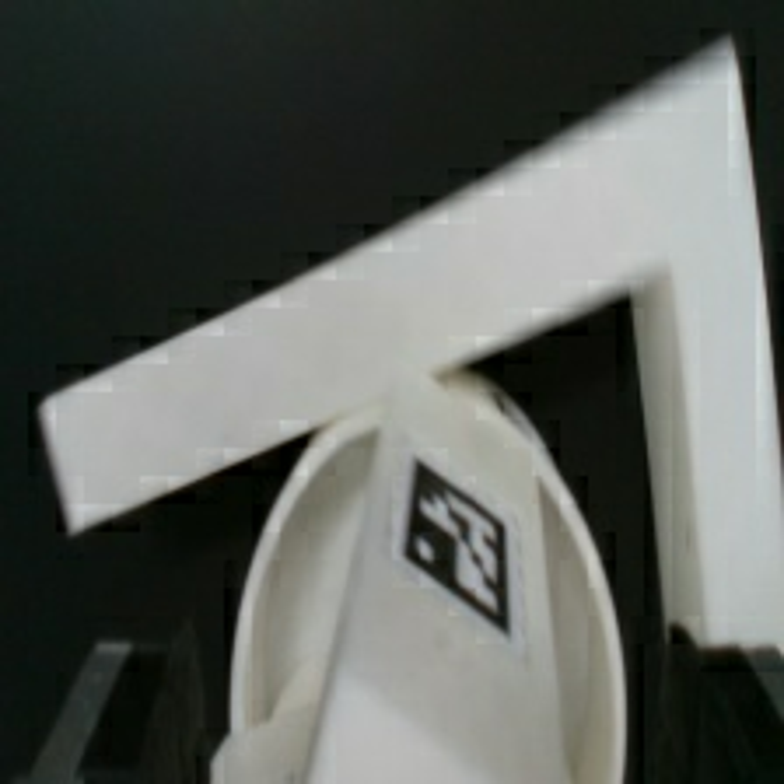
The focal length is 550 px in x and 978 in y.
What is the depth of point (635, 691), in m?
0.17
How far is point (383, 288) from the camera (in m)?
0.13
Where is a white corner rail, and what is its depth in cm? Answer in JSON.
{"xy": [421, 299], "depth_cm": 13.2}
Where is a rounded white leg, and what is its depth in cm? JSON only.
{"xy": [414, 596], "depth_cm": 8.7}
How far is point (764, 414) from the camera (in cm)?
13.2
